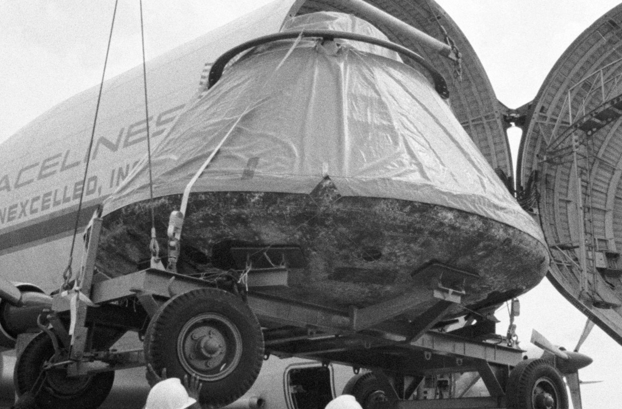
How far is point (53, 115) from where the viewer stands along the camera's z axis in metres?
20.5

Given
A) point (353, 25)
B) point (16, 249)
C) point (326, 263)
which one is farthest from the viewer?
point (16, 249)

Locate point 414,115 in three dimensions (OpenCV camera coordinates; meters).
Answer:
(0.97, -0.83, 8.39)

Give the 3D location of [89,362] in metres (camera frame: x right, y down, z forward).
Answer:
(-1.97, 1.41, 8.08)

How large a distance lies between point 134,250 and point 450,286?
294 cm

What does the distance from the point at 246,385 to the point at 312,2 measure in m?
9.70

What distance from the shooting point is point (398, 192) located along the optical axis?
740 centimetres

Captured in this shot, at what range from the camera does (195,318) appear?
22.6 ft

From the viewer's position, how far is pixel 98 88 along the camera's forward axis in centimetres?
2078

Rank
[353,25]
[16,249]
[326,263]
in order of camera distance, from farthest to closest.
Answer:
[16,249], [353,25], [326,263]

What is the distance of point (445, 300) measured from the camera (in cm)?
794

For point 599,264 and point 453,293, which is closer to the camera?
point 453,293

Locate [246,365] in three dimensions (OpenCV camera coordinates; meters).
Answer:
(-0.50, 1.26, 7.00)

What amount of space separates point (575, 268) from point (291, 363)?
29.1ft

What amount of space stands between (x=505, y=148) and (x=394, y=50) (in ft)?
32.8

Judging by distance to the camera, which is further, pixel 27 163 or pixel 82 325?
pixel 27 163

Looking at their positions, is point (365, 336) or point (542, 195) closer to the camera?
point (365, 336)

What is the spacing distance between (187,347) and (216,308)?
1.26ft

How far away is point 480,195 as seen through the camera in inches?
313

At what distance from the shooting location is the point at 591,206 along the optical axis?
20.9 meters

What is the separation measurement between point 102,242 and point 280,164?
6.89 feet

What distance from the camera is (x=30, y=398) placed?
8516mm

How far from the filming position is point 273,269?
305 inches
